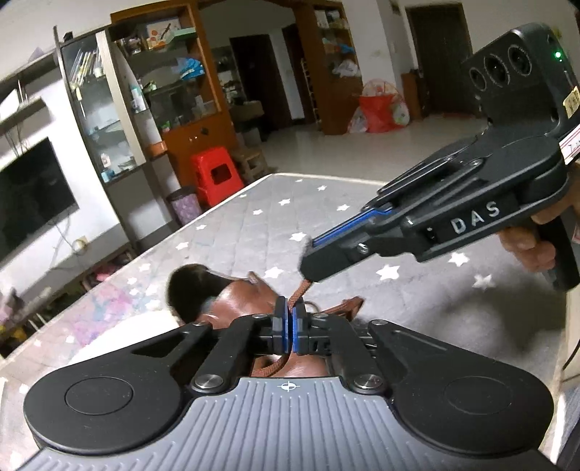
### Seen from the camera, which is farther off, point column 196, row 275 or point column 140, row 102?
point column 140, row 102

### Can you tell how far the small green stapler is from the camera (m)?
Small green stapler not visible.

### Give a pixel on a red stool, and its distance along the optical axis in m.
column 216, row 173, 2.18 m

